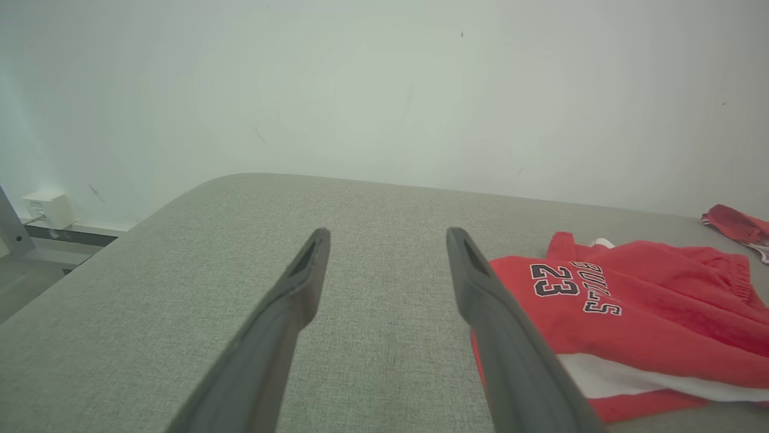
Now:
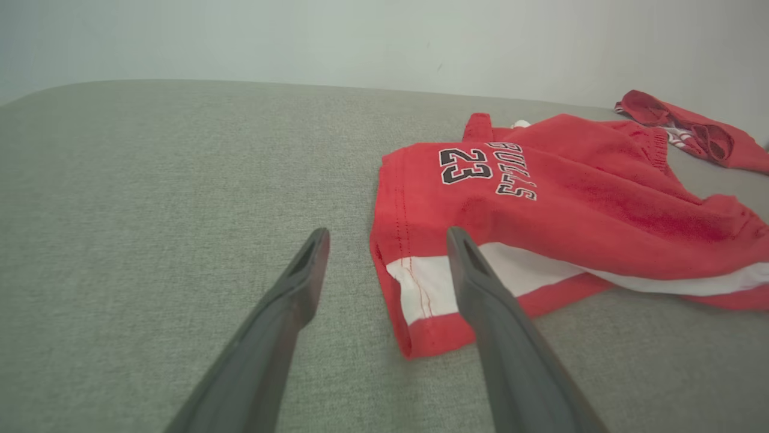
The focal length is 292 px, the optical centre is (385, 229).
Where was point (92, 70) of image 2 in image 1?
[248, 161]
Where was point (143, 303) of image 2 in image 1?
[315, 356]
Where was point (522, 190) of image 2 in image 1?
[608, 306]
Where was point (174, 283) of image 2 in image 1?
[334, 344]
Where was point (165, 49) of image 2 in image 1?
[303, 150]
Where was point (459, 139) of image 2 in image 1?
[544, 251]
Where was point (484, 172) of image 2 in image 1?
[572, 289]
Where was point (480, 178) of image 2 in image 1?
[569, 295]
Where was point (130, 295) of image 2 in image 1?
[306, 349]
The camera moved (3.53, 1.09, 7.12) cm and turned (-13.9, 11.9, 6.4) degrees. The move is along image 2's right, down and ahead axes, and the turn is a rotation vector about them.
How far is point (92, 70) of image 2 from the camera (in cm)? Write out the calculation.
In image 1: (248, 161)
Lens distortion: too large to triangulate
Estimated depth: about 46.7 cm
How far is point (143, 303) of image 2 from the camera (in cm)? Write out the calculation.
In image 1: (315, 356)
Lens distortion: too large to triangulate
Estimated depth: about 14.3 cm
